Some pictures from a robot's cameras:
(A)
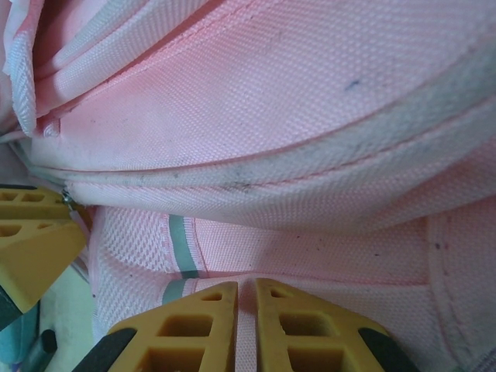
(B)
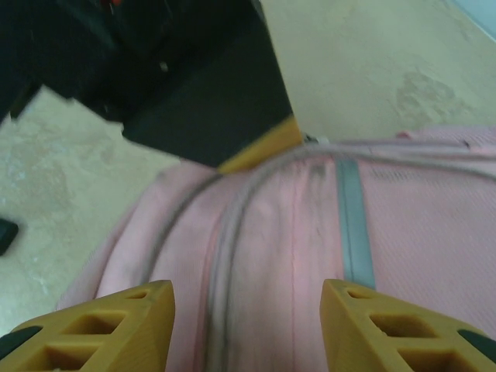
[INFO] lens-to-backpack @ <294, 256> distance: 4.5 inches
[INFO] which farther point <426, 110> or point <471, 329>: point <426, 110>
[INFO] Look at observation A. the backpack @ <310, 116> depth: 2.5 inches
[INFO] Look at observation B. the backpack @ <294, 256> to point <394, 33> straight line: 13.5 inches
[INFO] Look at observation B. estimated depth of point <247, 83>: 3.2 inches
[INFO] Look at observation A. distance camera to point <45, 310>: 12.5 inches
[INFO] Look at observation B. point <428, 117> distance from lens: 11.8 inches
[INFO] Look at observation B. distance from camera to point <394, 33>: 13.6 inches
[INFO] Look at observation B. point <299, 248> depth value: 4.5 inches
